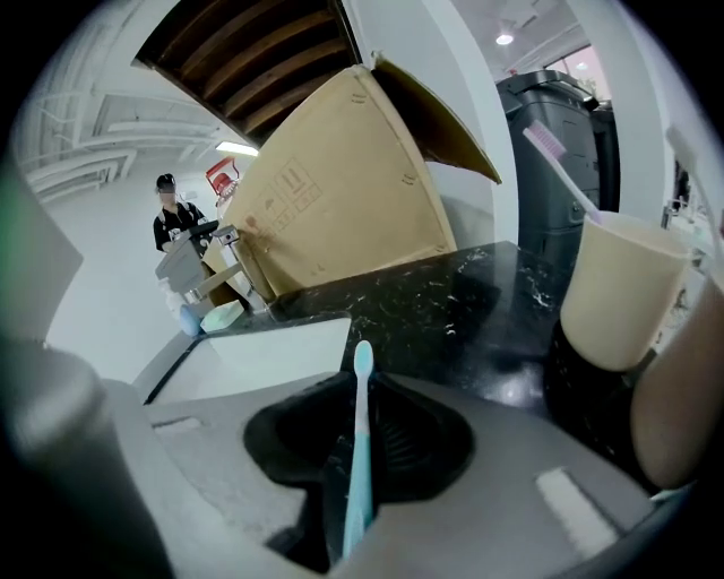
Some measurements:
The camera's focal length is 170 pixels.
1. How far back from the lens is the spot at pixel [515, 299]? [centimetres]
14.7 centimetres.
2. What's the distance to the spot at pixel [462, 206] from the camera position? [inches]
24.4 inches.
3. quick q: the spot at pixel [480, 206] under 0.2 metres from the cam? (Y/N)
N.
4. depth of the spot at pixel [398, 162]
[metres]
0.195 metres.
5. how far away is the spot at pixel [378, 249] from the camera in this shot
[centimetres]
29.1 centimetres.
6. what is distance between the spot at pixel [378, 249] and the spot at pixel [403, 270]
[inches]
2.2 inches.
